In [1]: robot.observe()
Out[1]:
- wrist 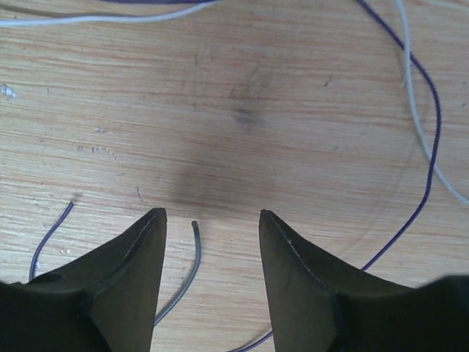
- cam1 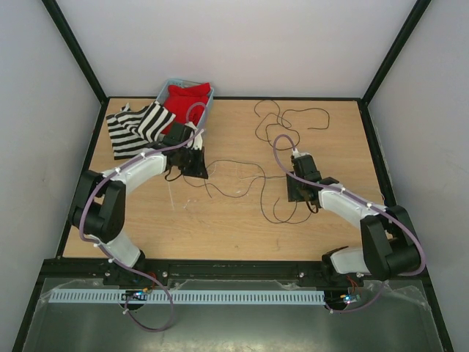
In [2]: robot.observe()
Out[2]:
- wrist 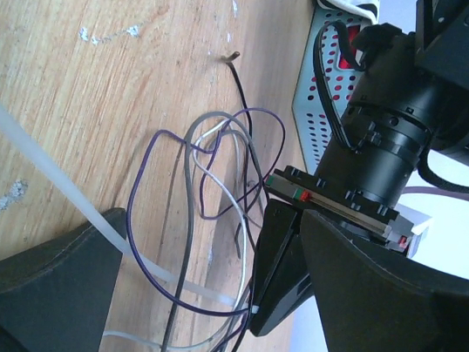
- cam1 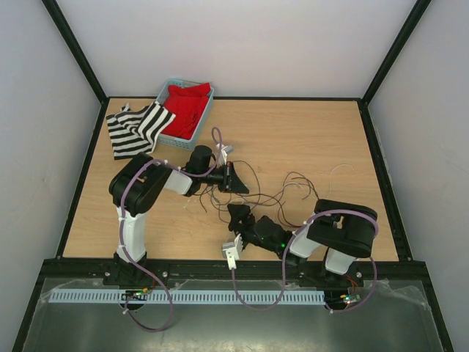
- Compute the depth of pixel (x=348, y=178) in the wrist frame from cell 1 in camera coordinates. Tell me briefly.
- Depth: 0.167 m.
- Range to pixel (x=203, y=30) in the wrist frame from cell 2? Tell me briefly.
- 0.208 m, roughly.
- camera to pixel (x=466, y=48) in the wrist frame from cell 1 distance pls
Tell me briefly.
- The camera is 0.155 m from pixel (x=466, y=48) in the wrist frame from cell 1.
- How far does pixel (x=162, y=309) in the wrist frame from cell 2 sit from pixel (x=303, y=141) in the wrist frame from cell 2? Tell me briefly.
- Approximately 0.352 m.
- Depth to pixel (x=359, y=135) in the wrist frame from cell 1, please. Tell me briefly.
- Maybe 0.162 m.
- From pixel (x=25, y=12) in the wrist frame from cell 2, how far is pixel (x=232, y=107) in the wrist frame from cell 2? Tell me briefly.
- approx 0.171 m
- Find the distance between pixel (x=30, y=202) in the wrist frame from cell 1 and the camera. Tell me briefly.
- About 0.156 m from the camera.
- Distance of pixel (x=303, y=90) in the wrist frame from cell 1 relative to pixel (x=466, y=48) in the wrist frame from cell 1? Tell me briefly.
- Close to 0.076 m.
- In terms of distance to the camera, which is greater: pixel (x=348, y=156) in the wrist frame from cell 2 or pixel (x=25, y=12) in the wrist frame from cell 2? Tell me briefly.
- Probably pixel (x=348, y=156) in the wrist frame from cell 2.
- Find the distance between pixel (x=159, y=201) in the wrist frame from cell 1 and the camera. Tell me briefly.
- Pixel (x=159, y=201) in the wrist frame from cell 1 sits about 0.162 m away.
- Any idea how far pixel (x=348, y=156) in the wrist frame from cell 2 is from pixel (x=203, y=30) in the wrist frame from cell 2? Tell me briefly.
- The distance is about 0.120 m.
